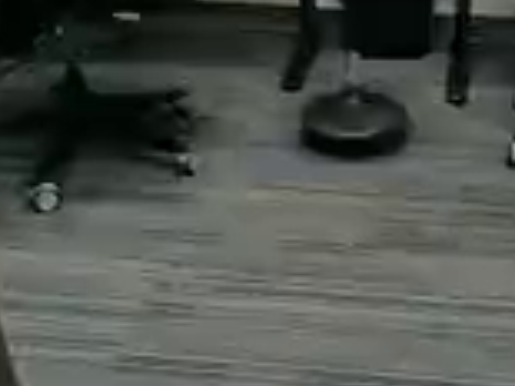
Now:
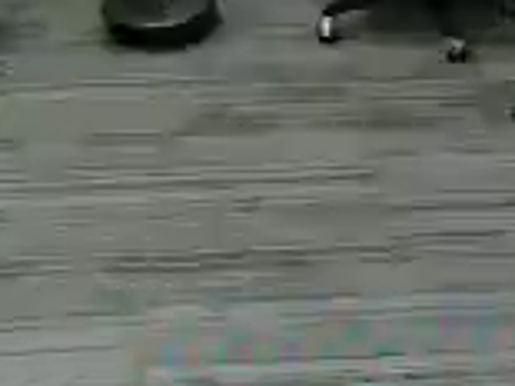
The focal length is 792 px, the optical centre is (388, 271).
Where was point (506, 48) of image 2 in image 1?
out of view
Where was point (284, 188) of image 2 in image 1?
[475, 315]
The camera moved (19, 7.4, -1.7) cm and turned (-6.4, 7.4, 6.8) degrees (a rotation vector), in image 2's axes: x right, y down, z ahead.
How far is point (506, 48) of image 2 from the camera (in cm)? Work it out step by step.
In image 1: out of view, so can't triangulate
Estimated depth: about 222.1 cm
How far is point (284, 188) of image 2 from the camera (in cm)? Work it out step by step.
In image 1: (475, 315)
Lens distortion: small
Corrected for the turn = (475, 315) rotated by (6.4, -7.4, -6.8) degrees = (372, 222)
Shift in x = 372 - 284 = 88 px
Pixels from centre = 372 - 388 = -16 px
Depth = (focal length * move right - pixels from centre * move ahead) / shift = (792 * 19 - (-16) * (-1.7)) / 88 = (15048 - 27.2) / 88 = 15020.8 / 88 = 170.7 cm
